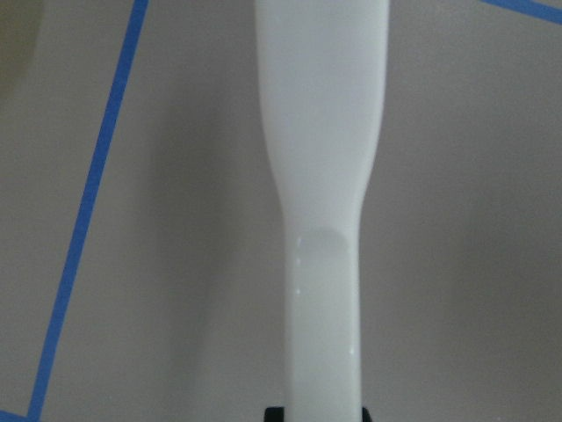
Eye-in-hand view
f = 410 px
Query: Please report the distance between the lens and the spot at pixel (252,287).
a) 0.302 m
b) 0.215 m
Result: a) 0.302 m
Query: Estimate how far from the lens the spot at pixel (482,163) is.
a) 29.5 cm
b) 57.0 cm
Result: a) 29.5 cm
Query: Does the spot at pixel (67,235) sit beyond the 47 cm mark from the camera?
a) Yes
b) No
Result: b) No
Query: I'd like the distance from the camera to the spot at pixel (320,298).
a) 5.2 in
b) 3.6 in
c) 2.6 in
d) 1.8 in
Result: a) 5.2 in
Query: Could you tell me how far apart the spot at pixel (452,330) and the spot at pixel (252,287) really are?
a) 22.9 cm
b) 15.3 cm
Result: b) 15.3 cm
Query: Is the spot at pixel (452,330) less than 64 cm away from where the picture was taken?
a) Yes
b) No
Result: a) Yes
